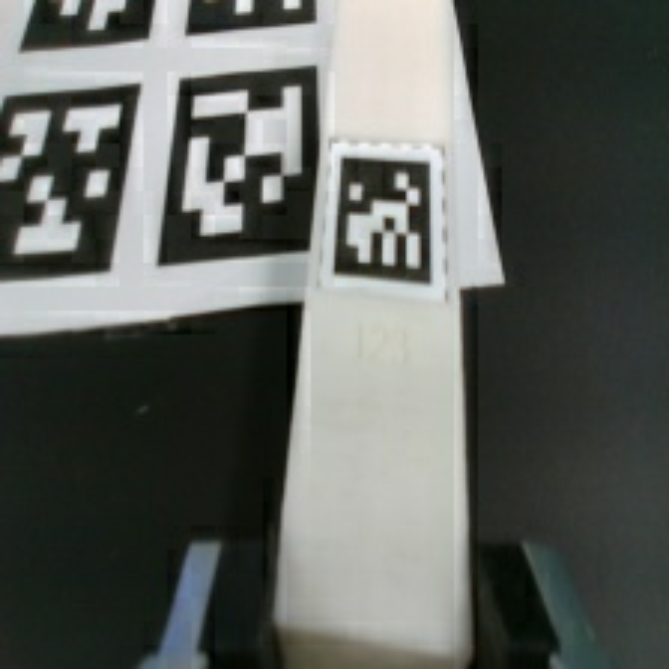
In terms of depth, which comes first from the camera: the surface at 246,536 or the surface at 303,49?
the surface at 246,536
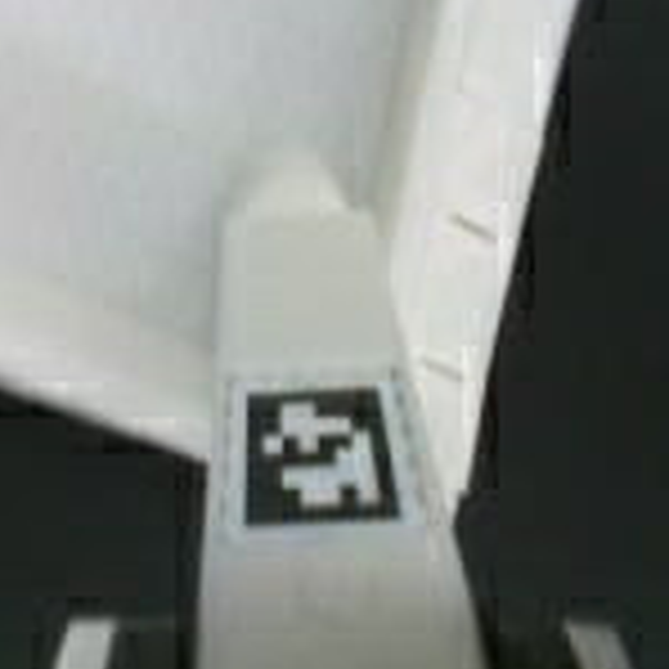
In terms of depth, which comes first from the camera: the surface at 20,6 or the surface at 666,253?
the surface at 20,6
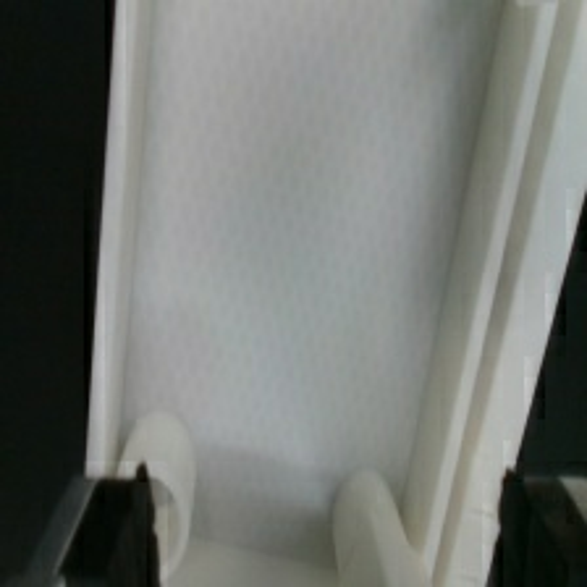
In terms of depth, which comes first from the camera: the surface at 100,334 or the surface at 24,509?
the surface at 100,334
